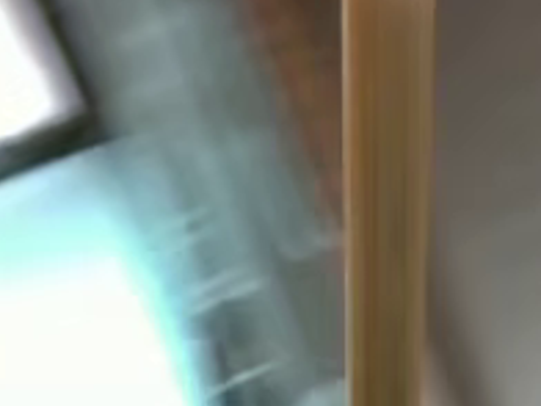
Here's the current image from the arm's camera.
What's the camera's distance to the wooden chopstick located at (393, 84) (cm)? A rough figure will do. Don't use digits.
Seven centimetres
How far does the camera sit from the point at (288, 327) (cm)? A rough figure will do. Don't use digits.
Twenty-four centimetres
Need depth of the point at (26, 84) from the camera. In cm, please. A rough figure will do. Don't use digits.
Twenty-one centimetres
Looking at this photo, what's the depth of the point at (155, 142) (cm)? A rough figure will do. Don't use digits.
Twenty-three centimetres
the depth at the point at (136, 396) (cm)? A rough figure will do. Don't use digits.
Twenty-two centimetres
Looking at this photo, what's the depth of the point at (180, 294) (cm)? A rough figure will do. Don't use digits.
Twenty-two centimetres
